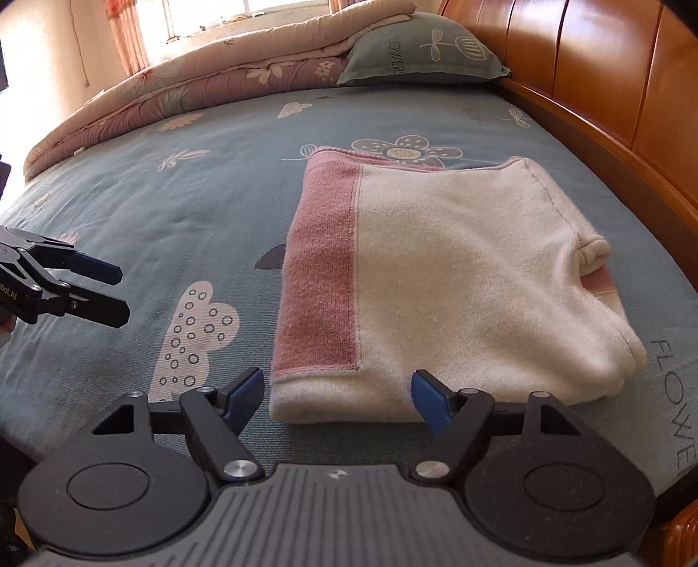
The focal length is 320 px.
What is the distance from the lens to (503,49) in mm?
453

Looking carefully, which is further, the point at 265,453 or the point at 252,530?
the point at 265,453

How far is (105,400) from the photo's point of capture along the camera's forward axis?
0.607 ft

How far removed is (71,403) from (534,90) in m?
0.742

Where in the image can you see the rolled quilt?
(196, 83)

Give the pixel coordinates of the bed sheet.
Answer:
(174, 196)

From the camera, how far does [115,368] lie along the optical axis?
0.204m

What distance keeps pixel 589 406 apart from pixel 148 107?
1167mm

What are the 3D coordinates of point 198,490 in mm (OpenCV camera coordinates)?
(-26, 35, 48)

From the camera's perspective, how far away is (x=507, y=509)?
0.042 m

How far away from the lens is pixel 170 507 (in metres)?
0.041

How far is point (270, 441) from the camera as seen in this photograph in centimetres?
16.2

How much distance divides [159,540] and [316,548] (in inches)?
0.97

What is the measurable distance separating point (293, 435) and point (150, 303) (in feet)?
0.576

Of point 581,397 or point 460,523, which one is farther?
point 581,397

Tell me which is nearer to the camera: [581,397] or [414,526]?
[414,526]

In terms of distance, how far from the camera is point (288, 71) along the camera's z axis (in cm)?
69.1

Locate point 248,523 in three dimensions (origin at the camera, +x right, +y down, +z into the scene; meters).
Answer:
(-0.015, 0.036, 0.042)

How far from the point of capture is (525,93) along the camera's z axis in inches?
16.83
